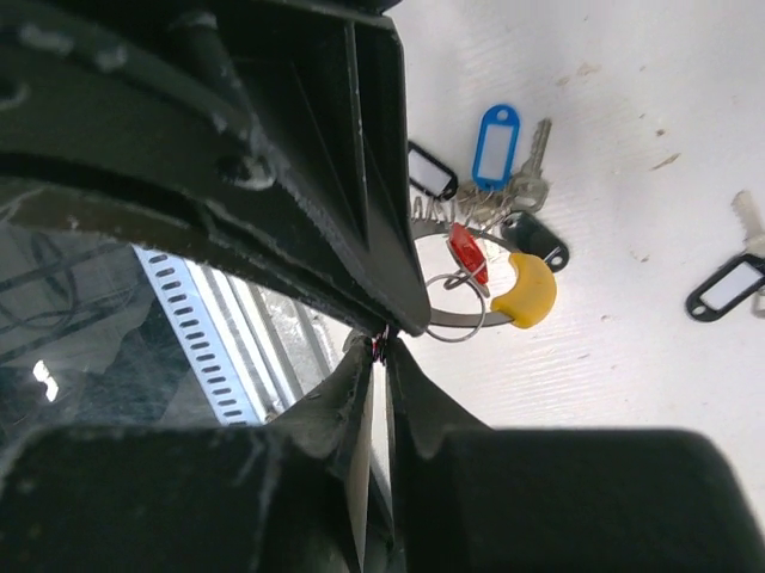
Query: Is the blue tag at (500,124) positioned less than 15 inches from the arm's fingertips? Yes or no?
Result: Yes
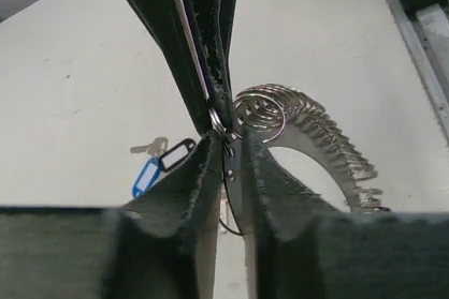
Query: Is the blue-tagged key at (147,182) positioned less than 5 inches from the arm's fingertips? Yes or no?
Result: Yes
